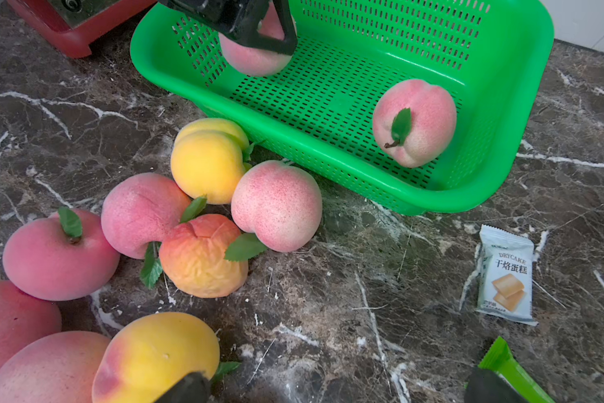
Query: What's the left-right separation from the fingertips to the white snack packet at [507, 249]?
A. 166mm to the right B. 166mm to the left
Result: A.
Query: Horizontal and vertical move so the jaws point at the green basket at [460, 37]?
A. 143mm to the left and 131mm up B. 143mm to the right and 131mm up C. 143mm to the left and 131mm down D. 143mm to the right and 131mm down
Result: B.
Query: In this image, how far are the gripper's fingertips from the peach at [428, 100]?
A. 414mm B. 238mm
Result: B.
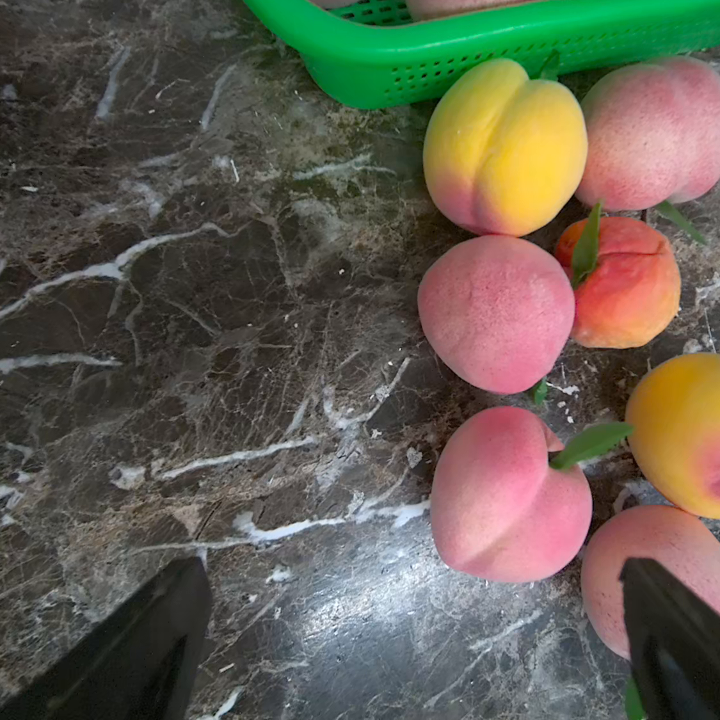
Query: What's the left-right separation from the fingertips to the leaf at [593, 446]?
A. 83mm to the left B. 83mm to the right
Result: B.
Query: Horizontal and vertical move so the jaws point at the green basket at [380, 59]?
A. 12mm to the left and 101mm down B. 12mm to the left and 101mm up
Result: B.
Query: In this image, how far are the gripper's fingertips from the peach at [713, 449]?
A. 727mm B. 365mm C. 1448mm D. 183mm
Result: D.
